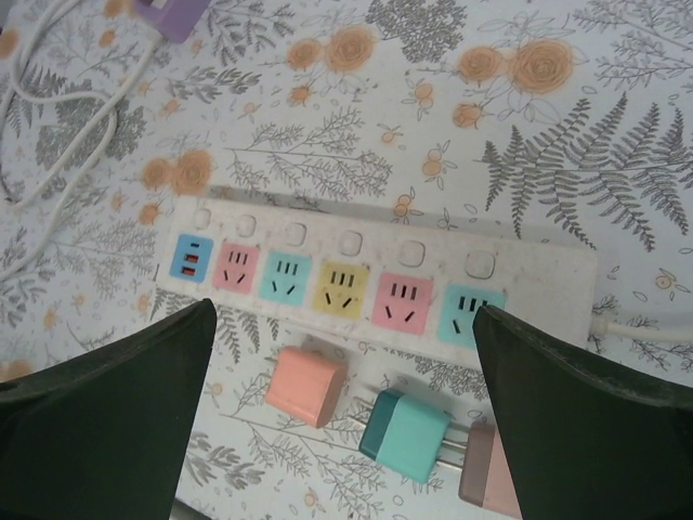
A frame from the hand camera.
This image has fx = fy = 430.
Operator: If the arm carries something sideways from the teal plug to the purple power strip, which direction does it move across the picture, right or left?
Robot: left
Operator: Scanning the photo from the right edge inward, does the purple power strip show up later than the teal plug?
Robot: yes
